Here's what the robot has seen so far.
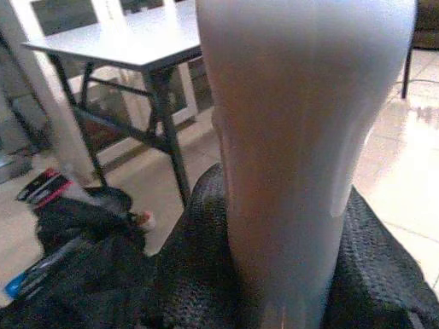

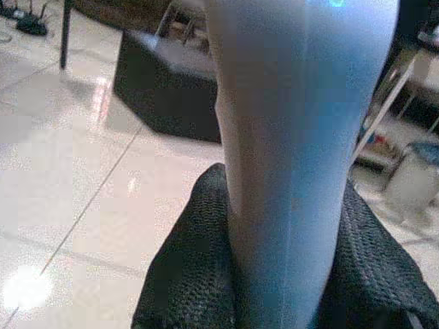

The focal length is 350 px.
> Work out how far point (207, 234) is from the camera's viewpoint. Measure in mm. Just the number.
62
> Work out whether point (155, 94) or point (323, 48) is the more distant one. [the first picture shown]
point (155, 94)
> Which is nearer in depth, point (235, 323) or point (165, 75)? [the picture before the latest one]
point (235, 323)
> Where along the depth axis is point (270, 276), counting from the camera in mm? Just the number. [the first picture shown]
60
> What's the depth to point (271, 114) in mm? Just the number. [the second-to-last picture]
63
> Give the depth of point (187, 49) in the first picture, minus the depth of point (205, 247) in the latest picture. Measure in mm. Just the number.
644
